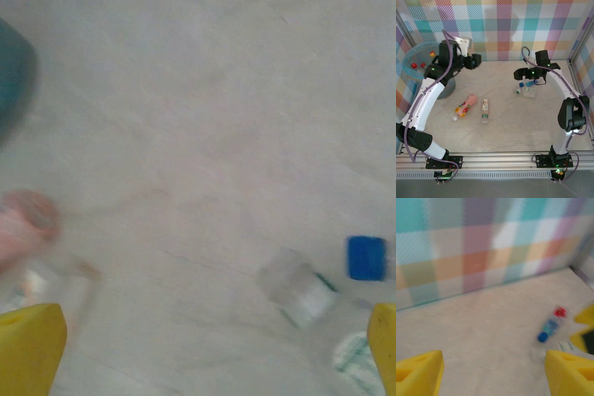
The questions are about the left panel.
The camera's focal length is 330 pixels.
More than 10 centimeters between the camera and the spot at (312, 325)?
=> Yes
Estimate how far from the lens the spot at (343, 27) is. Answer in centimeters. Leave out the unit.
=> 29
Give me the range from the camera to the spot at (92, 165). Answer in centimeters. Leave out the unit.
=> 39
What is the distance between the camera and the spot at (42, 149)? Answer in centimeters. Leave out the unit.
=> 43
